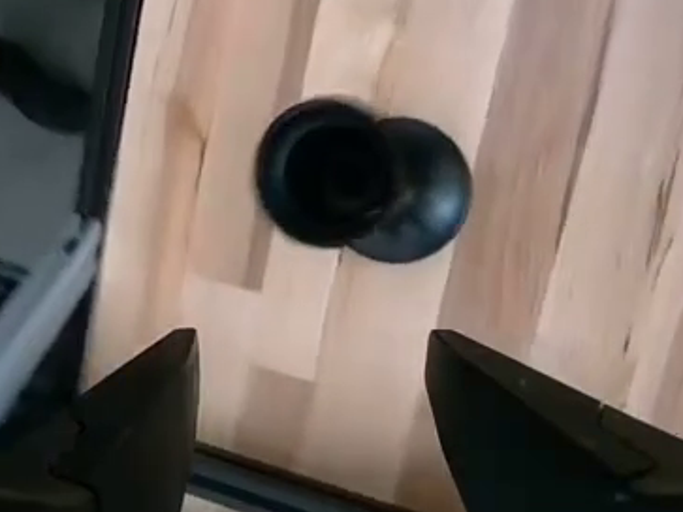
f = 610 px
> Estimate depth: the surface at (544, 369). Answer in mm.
about 295 mm
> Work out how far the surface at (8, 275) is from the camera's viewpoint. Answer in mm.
about 353 mm
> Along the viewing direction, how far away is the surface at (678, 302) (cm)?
about 28.2 cm
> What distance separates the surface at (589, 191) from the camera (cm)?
about 28.5 cm
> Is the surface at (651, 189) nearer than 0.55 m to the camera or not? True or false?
true
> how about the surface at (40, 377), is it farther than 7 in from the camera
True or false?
true
